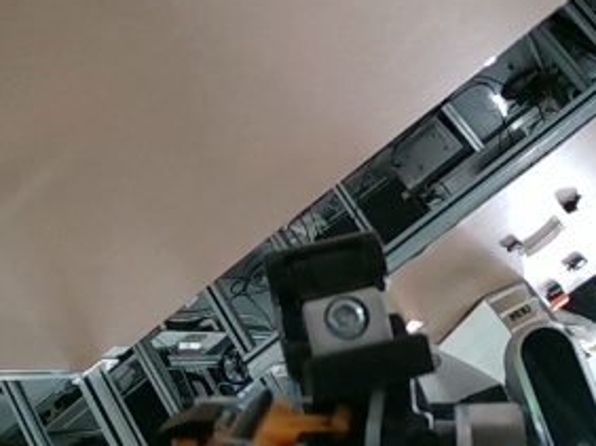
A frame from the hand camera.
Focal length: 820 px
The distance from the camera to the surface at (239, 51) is 0.91 metres.
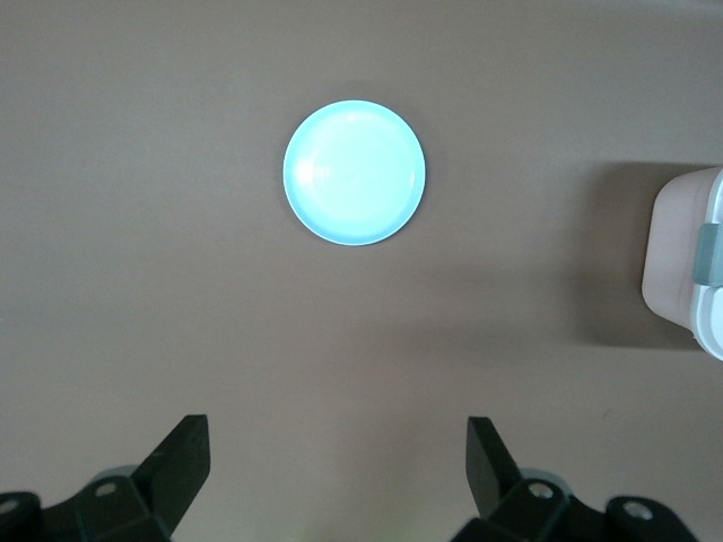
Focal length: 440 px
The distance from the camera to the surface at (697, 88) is 0.57 metres.
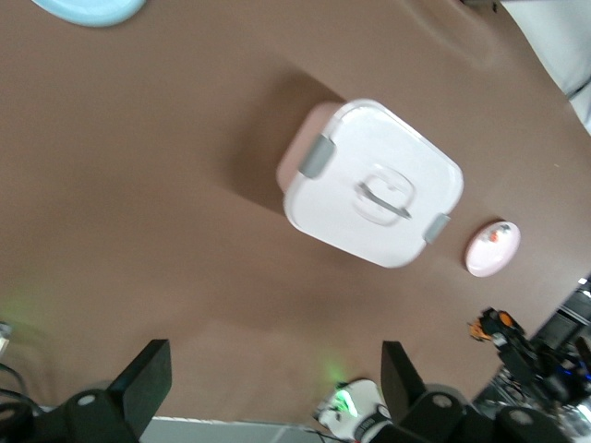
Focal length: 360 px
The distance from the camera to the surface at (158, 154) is 0.61 metres.
